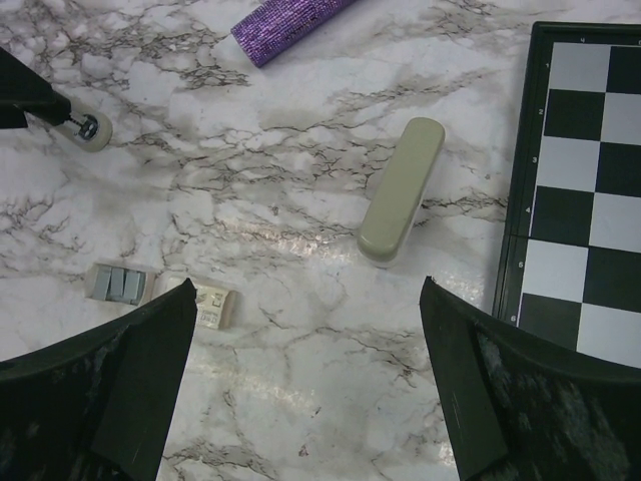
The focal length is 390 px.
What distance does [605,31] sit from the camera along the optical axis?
270mm

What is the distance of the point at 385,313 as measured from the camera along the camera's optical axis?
290 millimetres

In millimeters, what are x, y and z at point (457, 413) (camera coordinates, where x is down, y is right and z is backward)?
(48, 38, -111)

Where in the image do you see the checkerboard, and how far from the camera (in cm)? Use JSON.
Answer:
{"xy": [585, 170], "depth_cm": 25.8}

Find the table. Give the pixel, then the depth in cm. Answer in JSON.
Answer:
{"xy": [300, 401], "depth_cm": 29.2}

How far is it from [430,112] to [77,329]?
1.143 ft

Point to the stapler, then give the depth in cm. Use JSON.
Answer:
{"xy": [401, 190], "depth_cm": 25.6}

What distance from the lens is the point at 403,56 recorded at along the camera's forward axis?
1.049 ft

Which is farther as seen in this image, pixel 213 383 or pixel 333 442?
pixel 213 383

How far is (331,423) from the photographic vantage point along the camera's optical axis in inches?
11.23

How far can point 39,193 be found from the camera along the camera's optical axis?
0.371 meters

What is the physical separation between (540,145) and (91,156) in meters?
0.379

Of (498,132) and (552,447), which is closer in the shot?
(552,447)

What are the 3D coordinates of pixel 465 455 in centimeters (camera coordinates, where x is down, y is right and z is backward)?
(5.7, 3.8, -10.5)

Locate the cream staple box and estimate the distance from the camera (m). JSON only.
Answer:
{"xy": [211, 304], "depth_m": 0.301}

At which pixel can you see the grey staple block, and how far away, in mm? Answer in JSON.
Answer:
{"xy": [120, 285], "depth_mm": 324}

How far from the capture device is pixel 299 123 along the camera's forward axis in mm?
328

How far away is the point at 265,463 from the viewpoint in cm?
29.0

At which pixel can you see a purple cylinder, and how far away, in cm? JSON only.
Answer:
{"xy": [290, 20], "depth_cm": 31.3}

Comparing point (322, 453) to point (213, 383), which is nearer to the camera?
point (322, 453)

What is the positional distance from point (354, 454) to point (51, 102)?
343mm

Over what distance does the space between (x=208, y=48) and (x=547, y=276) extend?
0.337 meters

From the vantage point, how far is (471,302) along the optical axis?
0.279 m
